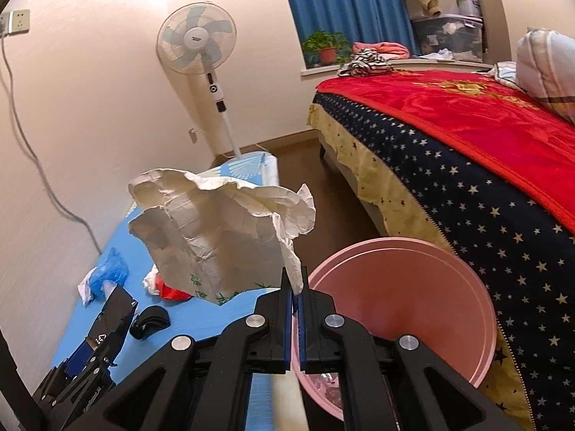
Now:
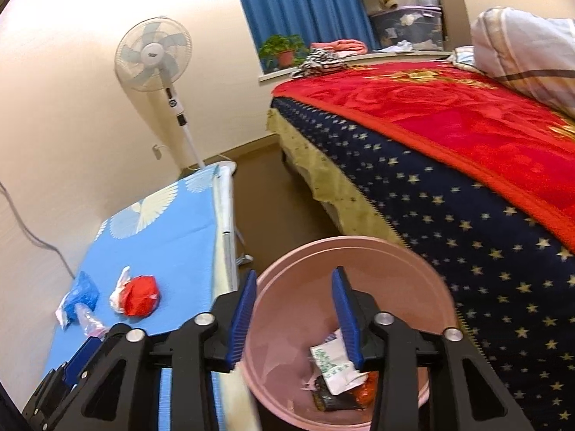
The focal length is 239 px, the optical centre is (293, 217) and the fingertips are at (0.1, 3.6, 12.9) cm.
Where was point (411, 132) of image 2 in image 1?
[472, 144]
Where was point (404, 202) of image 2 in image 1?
[461, 210]
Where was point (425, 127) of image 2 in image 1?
[484, 142]
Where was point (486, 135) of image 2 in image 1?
[538, 157]
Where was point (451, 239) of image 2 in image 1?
[501, 250]
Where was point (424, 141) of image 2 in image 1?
[484, 155]
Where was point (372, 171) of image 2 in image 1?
[429, 177]
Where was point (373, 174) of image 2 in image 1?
[430, 180]
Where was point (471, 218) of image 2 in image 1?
[524, 231]
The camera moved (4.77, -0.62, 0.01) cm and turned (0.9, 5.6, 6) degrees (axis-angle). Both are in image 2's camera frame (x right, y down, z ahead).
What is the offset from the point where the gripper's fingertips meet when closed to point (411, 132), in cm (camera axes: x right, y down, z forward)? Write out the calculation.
Match in image 1: (472, 144)
Lens distortion: too large to triangulate
Estimated depth: about 24.6 cm
Right of the camera: about 14.0 cm
Down from the camera: about -10.1 cm
Offset = (right, down, depth) - fingertips = (14.0, -10.1, 24.6) - (0.1, 3.6, 12.9) = (13.9, -13.7, 11.7) cm
Between the fingers? no
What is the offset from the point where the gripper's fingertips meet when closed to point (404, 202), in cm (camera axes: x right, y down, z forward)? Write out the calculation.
Match in image 1: (461, 210)
Lens distortion: too large to triangulate
Estimated depth: about 26.0 cm
Right of the camera: about 13.1 cm
Down from the camera: about -1.8 cm
Offset = (right, down, depth) - fingertips = (13.1, -1.8, 26.0) - (0.1, 3.6, 12.9) = (13.0, -5.4, 13.1) cm
Between the fingers? no
